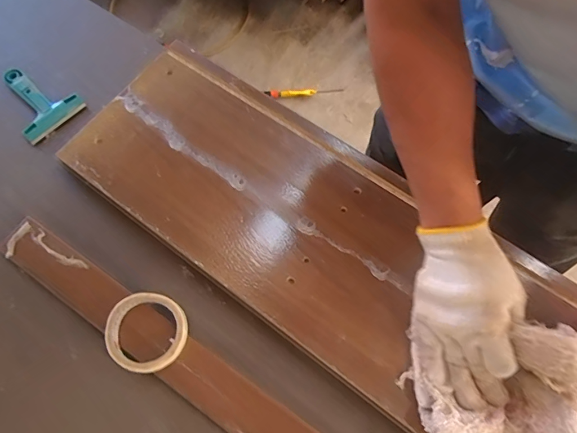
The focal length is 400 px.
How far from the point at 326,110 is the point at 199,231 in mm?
988

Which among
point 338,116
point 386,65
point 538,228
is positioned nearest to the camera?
point 386,65

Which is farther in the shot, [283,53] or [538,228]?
[283,53]

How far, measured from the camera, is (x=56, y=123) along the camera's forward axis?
0.593 m

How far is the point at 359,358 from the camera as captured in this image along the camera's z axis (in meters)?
0.455

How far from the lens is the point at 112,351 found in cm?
46.3

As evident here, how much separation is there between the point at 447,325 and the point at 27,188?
588 millimetres

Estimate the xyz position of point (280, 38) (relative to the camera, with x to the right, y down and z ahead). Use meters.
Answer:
(-0.031, -0.656, 1.486)

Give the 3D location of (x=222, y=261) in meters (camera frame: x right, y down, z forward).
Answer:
(-0.080, 0.055, 0.488)

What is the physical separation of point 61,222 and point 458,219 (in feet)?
1.680

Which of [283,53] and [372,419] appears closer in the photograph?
[372,419]

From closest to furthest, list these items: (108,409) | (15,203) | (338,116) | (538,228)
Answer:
(108,409), (15,203), (538,228), (338,116)

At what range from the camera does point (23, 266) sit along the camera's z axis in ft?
1.699

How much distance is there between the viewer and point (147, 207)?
1.652ft

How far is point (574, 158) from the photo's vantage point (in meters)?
0.503

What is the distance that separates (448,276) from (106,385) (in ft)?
1.380

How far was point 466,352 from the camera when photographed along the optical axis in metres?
0.417

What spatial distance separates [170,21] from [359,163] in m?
1.272

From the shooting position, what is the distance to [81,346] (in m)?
0.497

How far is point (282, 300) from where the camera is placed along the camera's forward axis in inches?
18.59

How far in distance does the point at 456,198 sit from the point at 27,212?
56.0cm

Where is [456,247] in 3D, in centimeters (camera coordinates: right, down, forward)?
(16.4, 3.0, 40.6)

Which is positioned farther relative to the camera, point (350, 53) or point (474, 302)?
point (350, 53)
